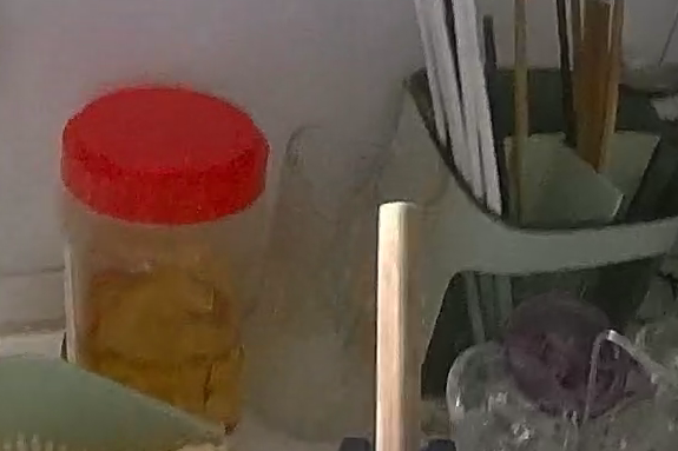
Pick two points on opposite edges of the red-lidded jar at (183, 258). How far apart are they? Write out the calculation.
Actual size: about 9.1 cm
Opposite edges: (65, 253), (257, 262)
Size in pixels = sqrt((257 - 65)^2 + (262 - 253)^2) = 192 px
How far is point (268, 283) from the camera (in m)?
0.451
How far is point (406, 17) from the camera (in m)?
0.470
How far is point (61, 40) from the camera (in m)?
0.391
